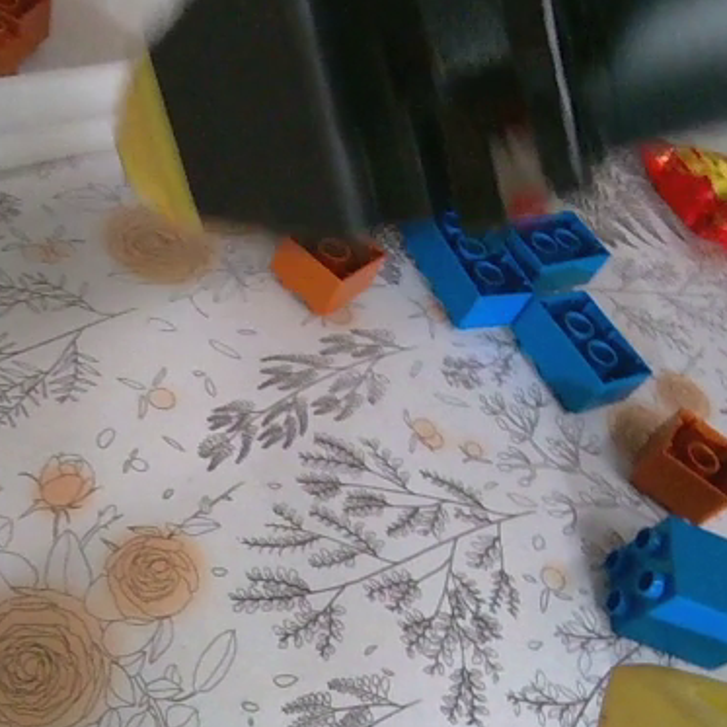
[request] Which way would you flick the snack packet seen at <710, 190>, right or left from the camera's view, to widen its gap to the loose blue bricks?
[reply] right
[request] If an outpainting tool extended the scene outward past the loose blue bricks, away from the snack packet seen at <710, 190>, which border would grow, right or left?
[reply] left
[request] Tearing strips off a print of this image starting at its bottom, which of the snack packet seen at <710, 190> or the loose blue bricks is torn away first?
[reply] the loose blue bricks
